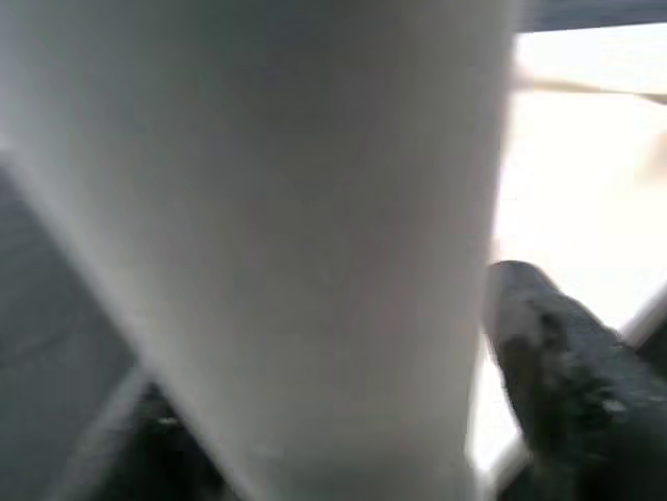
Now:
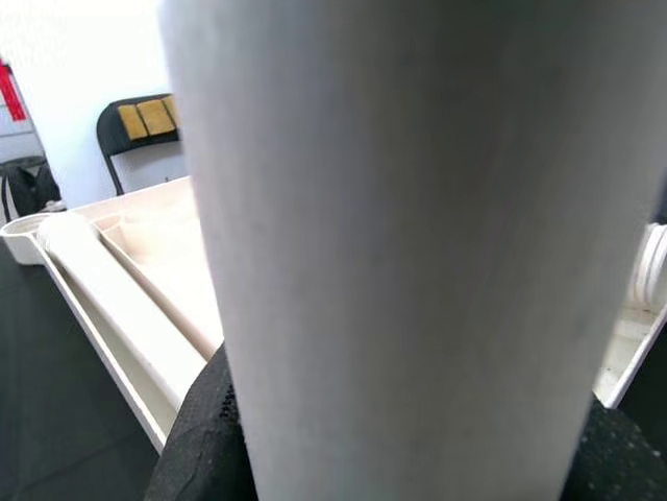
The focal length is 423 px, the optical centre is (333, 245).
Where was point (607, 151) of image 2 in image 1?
out of view
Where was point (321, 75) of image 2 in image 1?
out of view
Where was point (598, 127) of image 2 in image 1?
out of view
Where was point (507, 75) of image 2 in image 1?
out of view
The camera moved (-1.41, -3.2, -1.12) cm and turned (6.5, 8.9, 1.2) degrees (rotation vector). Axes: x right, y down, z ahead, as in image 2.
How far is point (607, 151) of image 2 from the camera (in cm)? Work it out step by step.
Match in image 1: out of view, so can't triangulate
Depth ≈ 4.2 cm
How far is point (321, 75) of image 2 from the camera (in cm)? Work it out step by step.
Match in image 1: out of view, so can't triangulate
Depth ≈ 3.9 cm
